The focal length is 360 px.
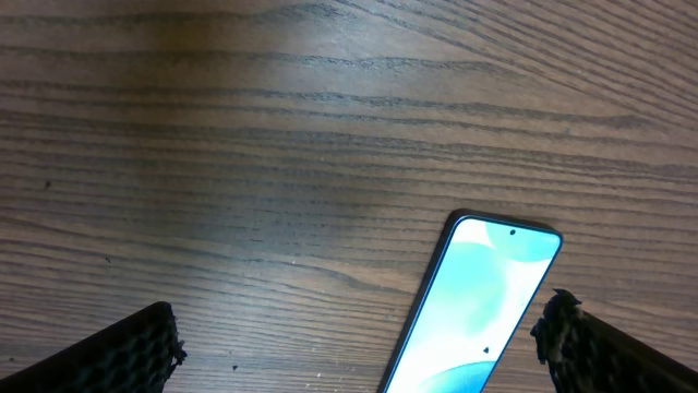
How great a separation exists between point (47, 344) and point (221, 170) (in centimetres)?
13.2

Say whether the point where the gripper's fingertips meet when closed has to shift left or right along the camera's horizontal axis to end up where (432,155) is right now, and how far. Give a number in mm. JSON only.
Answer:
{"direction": "right", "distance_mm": 43}

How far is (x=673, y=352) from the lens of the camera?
295 mm

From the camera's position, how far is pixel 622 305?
25.9 centimetres

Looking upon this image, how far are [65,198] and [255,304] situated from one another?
102 mm

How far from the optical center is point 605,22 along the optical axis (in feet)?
0.56

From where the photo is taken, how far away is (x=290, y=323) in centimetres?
20.6

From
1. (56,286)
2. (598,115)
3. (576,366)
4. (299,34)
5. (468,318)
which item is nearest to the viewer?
(576,366)

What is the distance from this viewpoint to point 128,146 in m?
0.15

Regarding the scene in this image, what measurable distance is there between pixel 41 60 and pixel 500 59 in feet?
0.63

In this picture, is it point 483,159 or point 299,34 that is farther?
point 483,159

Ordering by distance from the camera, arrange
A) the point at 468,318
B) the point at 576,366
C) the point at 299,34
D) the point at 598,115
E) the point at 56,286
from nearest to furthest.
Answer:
1. the point at 576,366
2. the point at 299,34
3. the point at 56,286
4. the point at 598,115
5. the point at 468,318

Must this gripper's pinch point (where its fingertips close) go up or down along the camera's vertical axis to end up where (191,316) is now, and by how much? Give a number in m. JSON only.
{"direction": "down", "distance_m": 0.030}

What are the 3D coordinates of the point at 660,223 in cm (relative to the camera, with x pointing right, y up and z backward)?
(20.7, -1.7, -23.3)

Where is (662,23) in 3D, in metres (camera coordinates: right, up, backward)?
(0.158, 0.088, -0.177)

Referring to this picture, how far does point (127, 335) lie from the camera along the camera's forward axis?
73 millimetres

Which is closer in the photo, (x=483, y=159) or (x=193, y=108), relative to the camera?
(x=193, y=108)

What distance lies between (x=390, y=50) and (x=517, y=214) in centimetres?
12.1

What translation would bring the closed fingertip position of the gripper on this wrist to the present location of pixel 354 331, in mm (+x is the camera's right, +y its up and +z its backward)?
(4, -48, -122)

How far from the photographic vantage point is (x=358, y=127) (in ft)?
0.55

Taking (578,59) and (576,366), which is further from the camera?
(578,59)

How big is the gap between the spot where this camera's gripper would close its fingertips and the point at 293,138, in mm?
95

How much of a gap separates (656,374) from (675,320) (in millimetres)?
307

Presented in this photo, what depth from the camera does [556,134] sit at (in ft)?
0.63

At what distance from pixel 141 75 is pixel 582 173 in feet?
0.76

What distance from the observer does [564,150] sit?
7.70 inches

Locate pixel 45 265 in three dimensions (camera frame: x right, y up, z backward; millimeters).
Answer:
(-143, -32, -165)
